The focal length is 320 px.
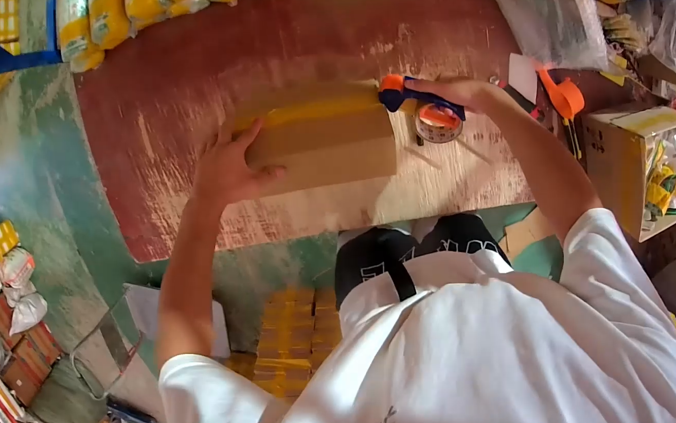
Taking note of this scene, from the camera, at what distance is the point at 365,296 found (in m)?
0.579

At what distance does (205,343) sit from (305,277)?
1.292 metres

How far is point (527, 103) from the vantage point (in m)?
0.592

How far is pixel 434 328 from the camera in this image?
1.033 ft

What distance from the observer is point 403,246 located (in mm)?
652

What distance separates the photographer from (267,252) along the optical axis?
1.667m

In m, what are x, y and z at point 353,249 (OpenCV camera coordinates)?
(0.036, 0.087, 0.720)

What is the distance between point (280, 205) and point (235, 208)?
4.74 inches

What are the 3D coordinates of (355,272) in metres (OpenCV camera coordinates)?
(0.036, 0.125, 0.643)

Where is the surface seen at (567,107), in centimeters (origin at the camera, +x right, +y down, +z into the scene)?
(50.7, -24.4, 54.0)

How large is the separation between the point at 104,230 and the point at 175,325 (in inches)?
73.32

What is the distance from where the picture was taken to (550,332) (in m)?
0.229

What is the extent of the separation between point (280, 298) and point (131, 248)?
1015 mm

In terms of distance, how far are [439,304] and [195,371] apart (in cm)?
30.5

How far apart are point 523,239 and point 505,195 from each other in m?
0.962

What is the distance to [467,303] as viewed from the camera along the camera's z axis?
333mm

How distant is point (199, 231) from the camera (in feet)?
1.314

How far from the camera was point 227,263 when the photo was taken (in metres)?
1.713
